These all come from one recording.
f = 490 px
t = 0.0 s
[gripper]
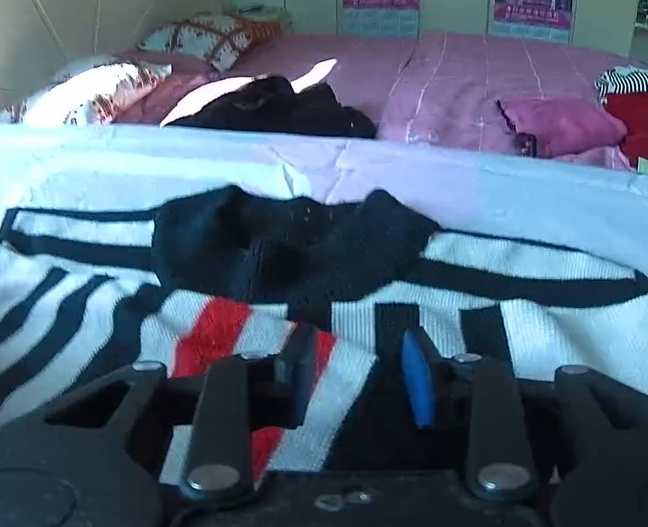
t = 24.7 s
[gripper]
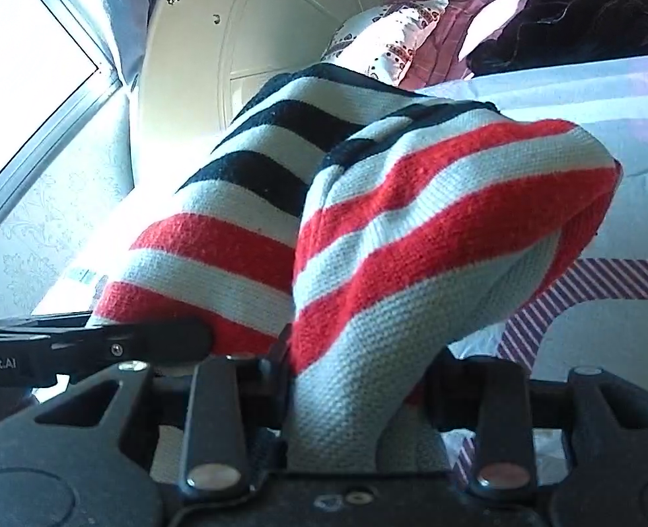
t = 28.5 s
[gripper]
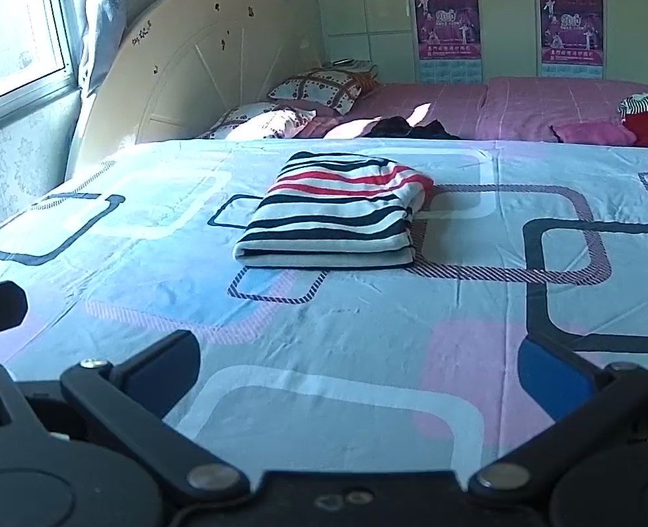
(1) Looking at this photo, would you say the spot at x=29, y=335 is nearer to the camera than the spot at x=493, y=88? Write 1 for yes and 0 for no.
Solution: 1
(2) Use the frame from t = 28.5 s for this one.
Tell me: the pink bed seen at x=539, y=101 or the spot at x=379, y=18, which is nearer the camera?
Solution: The pink bed seen at x=539, y=101.
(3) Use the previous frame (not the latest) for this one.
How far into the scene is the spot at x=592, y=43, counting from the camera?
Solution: Maybe 69.0 centimetres.
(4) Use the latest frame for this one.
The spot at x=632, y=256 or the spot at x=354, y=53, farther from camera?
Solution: The spot at x=354, y=53 is further away.
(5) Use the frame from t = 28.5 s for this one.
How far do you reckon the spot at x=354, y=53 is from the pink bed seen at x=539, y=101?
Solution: About 149.4 centimetres, straight-line.
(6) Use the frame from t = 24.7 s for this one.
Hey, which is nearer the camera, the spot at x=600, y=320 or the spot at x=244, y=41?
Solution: The spot at x=600, y=320 is nearer.
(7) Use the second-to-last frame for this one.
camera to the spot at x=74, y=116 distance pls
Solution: The camera is 109.1 centimetres from the spot at x=74, y=116.
